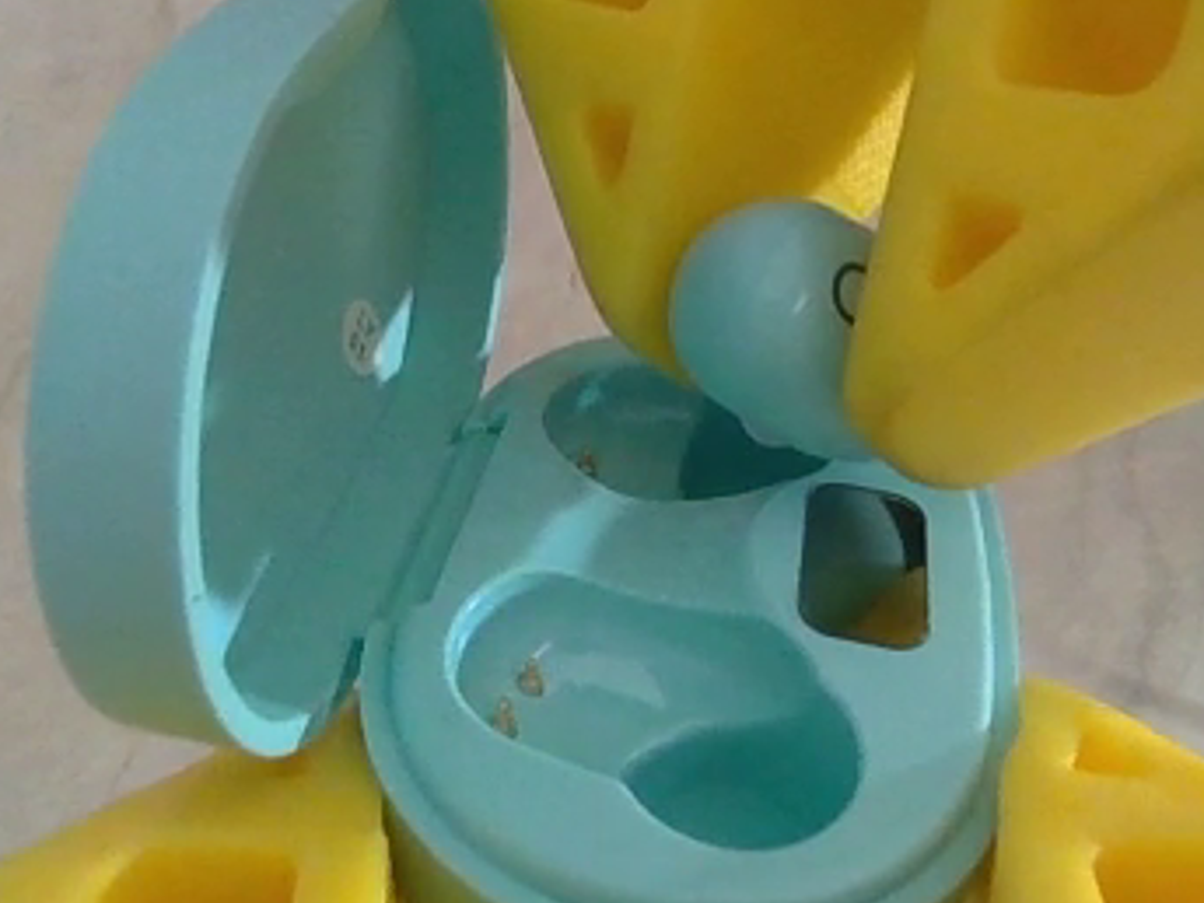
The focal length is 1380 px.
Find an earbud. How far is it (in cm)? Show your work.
Location: (768, 313)
Endpoints: (769, 441), (772, 203)
Apparent size = √((772 − 769)² + (441 − 203)²) = 238 px
Real size ≈ 1.5 cm
Distance = focal length × real size / apparent size = 1380 × 1.5 / 238 = 8.7 cm
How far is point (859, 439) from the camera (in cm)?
8.6
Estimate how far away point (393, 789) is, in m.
0.072
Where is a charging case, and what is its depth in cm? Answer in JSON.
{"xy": [635, 698], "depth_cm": 8.3}
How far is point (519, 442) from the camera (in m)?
0.097
